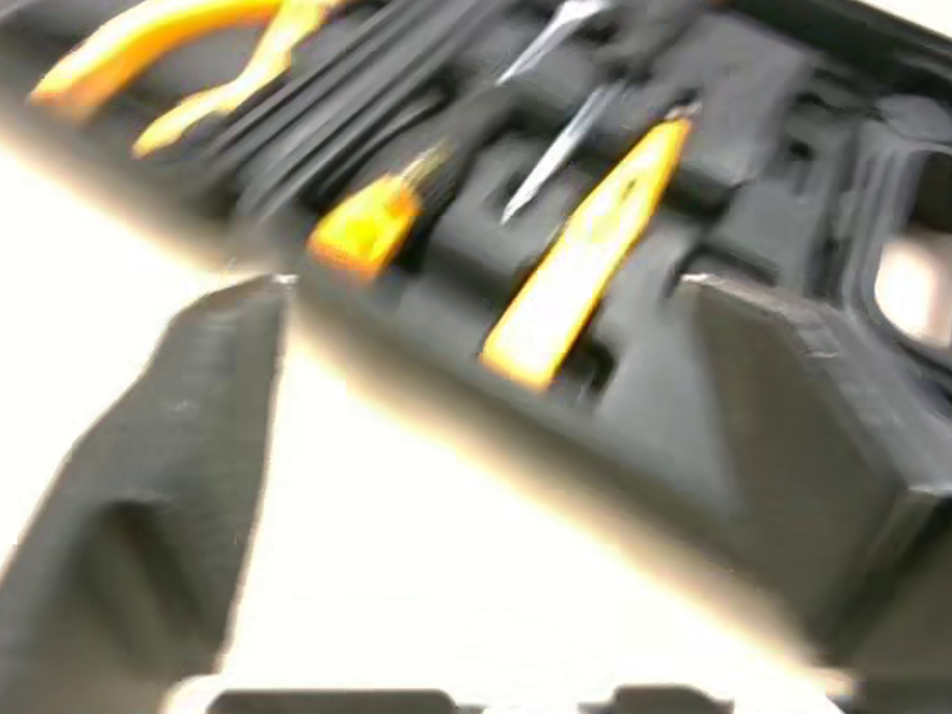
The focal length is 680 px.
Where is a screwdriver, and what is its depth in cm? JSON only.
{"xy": [545, 319], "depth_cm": 17.3}
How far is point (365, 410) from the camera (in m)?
0.166
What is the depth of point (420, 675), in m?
0.134
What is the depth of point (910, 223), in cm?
21.8
